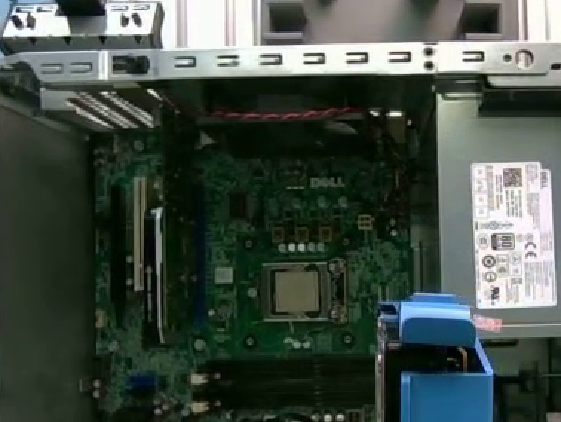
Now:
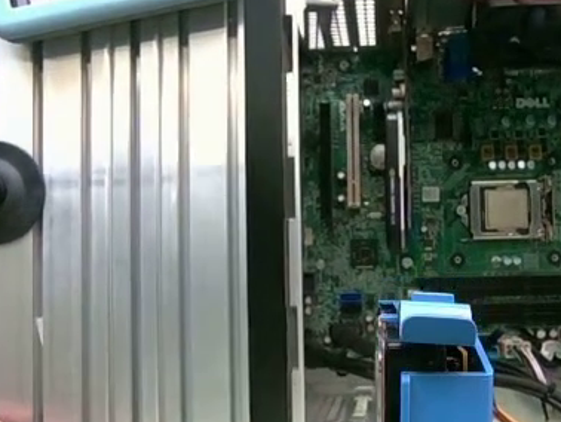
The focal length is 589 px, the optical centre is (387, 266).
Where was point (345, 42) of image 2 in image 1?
[131, 125]
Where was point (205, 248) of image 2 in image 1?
hidden
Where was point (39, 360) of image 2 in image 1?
out of view
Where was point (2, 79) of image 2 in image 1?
out of view
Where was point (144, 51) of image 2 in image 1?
out of view
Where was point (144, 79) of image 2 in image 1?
out of view
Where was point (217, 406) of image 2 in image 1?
out of view
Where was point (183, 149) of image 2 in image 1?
out of view
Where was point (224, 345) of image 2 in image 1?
out of view
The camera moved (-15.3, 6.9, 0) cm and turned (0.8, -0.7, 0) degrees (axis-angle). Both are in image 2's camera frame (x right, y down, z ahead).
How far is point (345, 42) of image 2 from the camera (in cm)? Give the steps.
Match in image 1: (131, 125)
Lens distortion: small
Corrected for the turn = (131, 125) rotated by (-0.8, 0.7, 0) degrees = (140, 134)
Parallax in x = 140 − 345 = -205 px
Pixels from centre = 140 − 387 = -247 px
Depth = (focal length × move right − pixels from centre × move ahead) / parallax = (589 × (-15.3) − (-247) × 0) / (-205) = (-9011.7 − 0) / (-205) = -9011.7 / (-205) = 44.0 cm
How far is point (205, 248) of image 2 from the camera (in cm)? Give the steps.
Match in image 1: hidden, so can't triangulate
Depth by eye ≈ 46.5 cm
